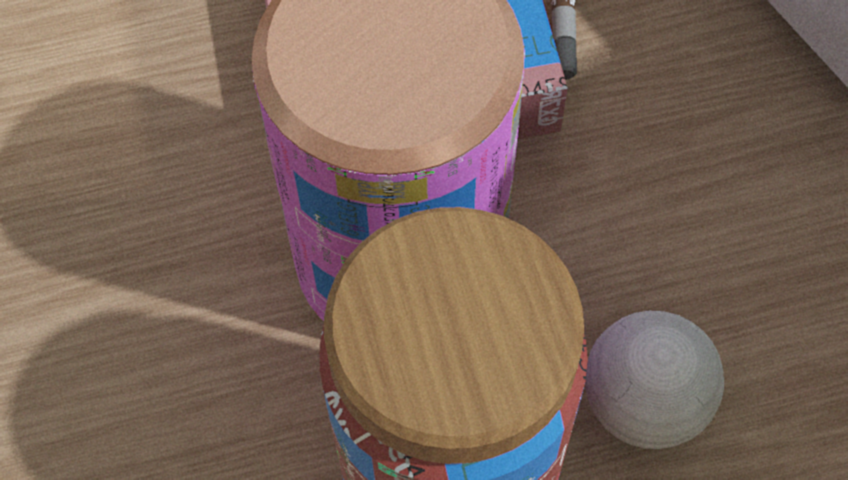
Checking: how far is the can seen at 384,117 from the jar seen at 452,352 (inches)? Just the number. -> 2.5
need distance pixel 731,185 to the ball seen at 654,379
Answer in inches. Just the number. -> 3.8
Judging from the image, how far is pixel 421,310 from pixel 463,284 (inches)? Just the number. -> 0.4
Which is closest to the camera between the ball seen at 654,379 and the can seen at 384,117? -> can
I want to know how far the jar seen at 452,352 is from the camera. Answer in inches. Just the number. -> 11.7
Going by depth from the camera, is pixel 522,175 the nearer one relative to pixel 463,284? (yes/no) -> No
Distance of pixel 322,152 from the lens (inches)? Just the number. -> 12.8
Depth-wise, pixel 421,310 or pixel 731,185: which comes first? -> pixel 421,310
